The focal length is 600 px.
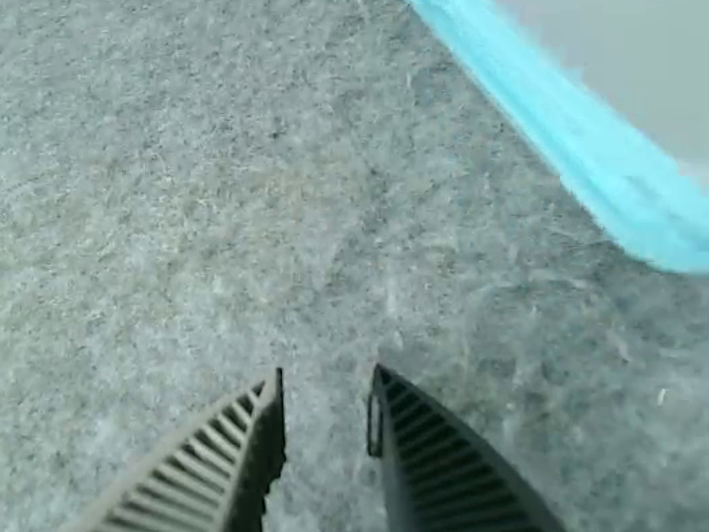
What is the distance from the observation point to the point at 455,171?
22.2cm

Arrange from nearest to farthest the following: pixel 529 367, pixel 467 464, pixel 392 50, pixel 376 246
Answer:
pixel 467 464
pixel 529 367
pixel 376 246
pixel 392 50

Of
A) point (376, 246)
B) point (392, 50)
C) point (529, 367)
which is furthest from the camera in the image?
point (392, 50)

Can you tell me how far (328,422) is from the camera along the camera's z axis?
18.6 cm

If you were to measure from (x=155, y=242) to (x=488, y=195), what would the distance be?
0.135 metres

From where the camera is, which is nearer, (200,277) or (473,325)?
(473,325)

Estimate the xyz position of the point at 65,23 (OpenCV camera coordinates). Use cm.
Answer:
(-17.4, -14.5, 36.8)

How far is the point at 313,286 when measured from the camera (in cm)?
21.3

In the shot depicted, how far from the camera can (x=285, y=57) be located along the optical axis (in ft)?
0.946

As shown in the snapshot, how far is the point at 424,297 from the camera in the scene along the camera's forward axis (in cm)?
19.7

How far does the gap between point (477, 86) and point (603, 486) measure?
0.155 m

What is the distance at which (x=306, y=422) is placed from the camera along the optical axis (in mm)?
188

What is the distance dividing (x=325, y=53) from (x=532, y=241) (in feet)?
0.463

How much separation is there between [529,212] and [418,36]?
0.357 feet

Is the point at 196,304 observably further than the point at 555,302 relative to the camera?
Yes

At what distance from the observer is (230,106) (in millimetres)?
283

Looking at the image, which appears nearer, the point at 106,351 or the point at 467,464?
the point at 467,464

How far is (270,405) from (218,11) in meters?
0.273

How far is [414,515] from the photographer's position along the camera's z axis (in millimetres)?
89

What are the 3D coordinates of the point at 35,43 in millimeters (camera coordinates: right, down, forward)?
(-191, -133, 366)

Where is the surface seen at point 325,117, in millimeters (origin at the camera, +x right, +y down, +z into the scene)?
(-12, -63, 259)

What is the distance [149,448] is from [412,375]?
0.304 ft

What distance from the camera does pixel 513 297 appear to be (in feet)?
0.616
